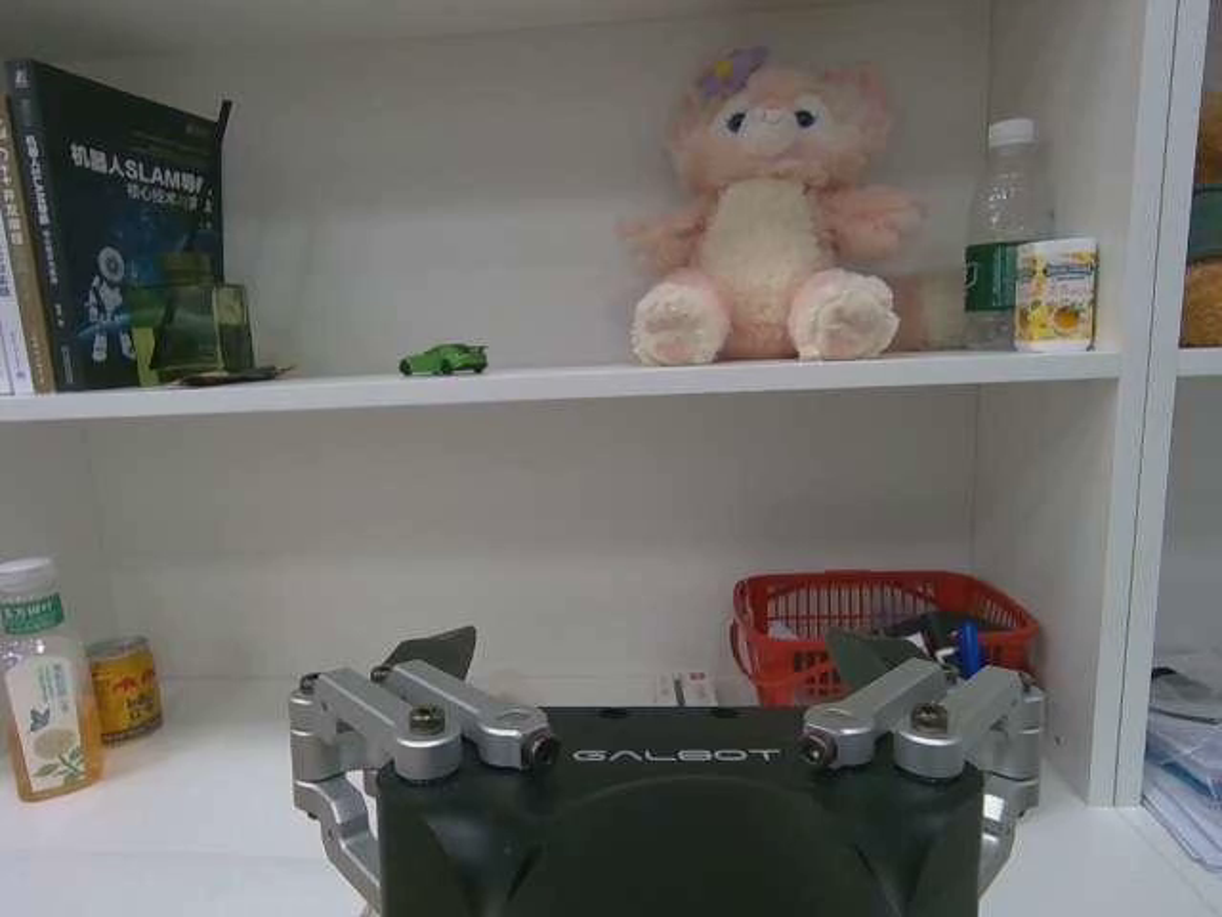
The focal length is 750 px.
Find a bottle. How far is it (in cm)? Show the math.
Location: (37, 679)
Endpoints: (30, 559), (62, 793)
Size in pixels = √((62 − 30)² + (793 − 559)²) = 236 px
Physical size ≈ 20.6 cm
Depth = focal length × physical size ÷ size in pixels = 750 × 20.6 ÷ 236 = 65.5 cm
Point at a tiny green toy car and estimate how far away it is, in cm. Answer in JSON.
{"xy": [442, 358], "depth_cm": 60.2}
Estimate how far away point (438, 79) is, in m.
0.736
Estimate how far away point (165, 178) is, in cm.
70.3
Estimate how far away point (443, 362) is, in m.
0.599
